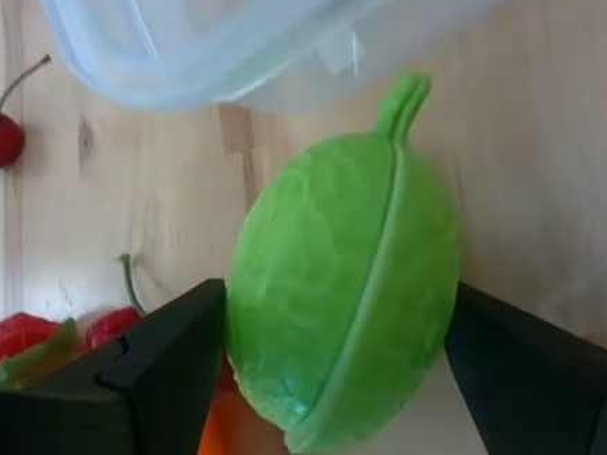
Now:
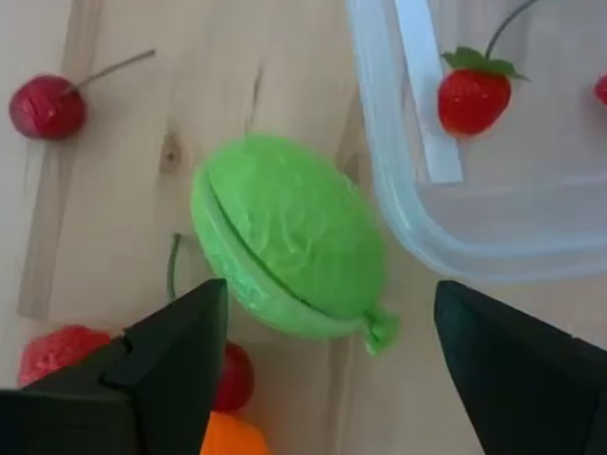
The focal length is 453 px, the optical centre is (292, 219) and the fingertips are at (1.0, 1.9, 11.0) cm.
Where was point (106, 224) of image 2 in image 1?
[51, 224]
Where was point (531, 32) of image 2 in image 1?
out of view
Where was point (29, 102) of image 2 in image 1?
out of view
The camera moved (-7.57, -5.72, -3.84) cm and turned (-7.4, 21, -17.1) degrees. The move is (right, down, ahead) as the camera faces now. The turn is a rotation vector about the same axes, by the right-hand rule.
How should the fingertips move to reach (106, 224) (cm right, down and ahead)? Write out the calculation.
Match in image 1: (51, 224)
Lens distortion: small
With the camera's turn undone = (51, 224) rotated by (7.4, -21, 17.1) degrees = (-211, 28)
Disparity in x = -211 - 106 = -317 px
Pixels from centre = -211 - 292 = -503 px
Depth = (focal length * move right - pixels from centre * move ahead) / disparity = (453 * (-7.57) - (-503) * (-3.84)) / (-317) = (-3429.21 - 1931.52) / (-317) = -5360.73 / (-317) = 16.9 cm
Right of the camera = (x - centre x) * depth / focal length = (106 - 292) * 16.9 / 453 = -6.9 cm
Down from the camera = (y - centre y) * depth / focal length = (224 - 219) * 16.9 / 453 = 0.2 cm
From the fingertips = (right, down, depth) - fingertips = (-6.9, 0.2, 16.9) - (1.0, 1.9, 11.0) = (-7.9, -1.7, 5.9) cm
Between the fingers? no
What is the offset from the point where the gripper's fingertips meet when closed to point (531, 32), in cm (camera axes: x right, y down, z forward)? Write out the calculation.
Match in image 1: out of view, so can't triangulate
Depth ≈ 17.2 cm
Right of the camera ≈ 9.2 cm
Down from the camera ≈ -7.2 cm
From the fingertips = (right, down, depth) - fingertips = (9.2, -7.2, 17.2) - (1.0, 1.9, 11.0) = (8.2, -9.1, 6.2) cm
Between the fingers? no
